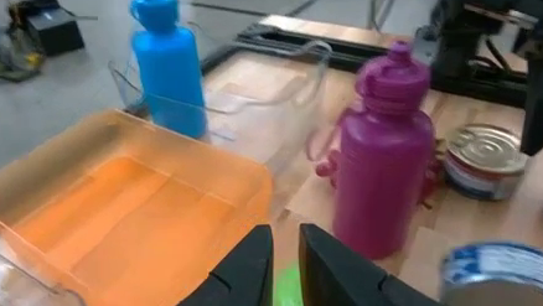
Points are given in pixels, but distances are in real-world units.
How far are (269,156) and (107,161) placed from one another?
20.9 centimetres

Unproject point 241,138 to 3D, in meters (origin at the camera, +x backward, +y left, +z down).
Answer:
(-0.543, 0.042, -0.020)

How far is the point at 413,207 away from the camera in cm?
35.5

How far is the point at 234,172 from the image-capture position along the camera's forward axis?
1.364 feet

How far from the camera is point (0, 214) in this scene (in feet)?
1.340

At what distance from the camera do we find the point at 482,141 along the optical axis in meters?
0.453

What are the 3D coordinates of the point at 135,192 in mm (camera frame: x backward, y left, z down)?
(-463, 160, 47)

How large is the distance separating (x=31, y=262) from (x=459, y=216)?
0.431 m

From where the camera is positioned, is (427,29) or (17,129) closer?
(427,29)

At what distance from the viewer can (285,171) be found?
487mm

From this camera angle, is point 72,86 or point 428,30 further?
point 72,86

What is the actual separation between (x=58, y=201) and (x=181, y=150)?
15.9 centimetres

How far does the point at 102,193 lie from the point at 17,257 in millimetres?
110

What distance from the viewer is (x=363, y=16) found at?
3.312 meters

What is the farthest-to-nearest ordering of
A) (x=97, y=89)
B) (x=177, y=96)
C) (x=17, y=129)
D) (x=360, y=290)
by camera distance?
1. (x=97, y=89)
2. (x=17, y=129)
3. (x=177, y=96)
4. (x=360, y=290)

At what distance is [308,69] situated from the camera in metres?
0.693

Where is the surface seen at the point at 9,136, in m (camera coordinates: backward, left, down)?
(-2.087, 1.419, -0.088)

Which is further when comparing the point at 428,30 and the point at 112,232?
the point at 428,30

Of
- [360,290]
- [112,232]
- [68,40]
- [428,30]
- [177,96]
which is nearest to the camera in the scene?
[360,290]

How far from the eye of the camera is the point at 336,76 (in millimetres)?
678

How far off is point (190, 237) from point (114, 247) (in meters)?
0.078

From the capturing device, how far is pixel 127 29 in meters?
3.212

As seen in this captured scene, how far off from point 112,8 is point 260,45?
3373mm
